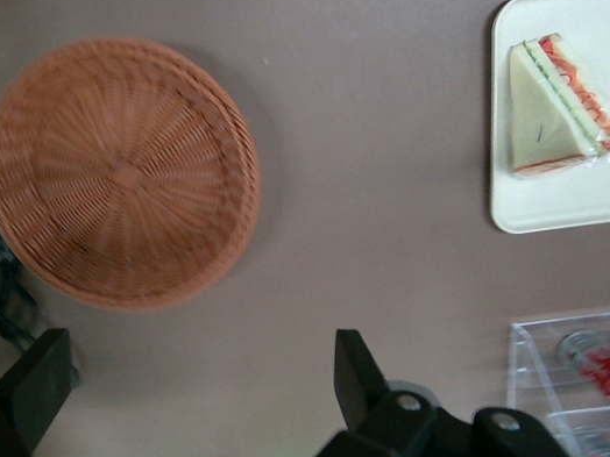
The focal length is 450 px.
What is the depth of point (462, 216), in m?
0.537
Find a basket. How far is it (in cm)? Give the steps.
Location: (122, 178)
Edge pixels: (121, 38), (121, 307)
Span in pixels = 307 - 38 = 269 px
Actual span ≈ 28.9 cm
Depth = focal length × actual span / span in pixels = 450 × 28.9 / 269 = 48.3 cm
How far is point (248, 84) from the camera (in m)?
0.497
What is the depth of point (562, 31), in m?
0.478
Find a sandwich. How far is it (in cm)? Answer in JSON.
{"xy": [559, 111], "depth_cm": 43.1}
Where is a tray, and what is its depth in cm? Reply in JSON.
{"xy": [565, 198], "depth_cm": 52.7}
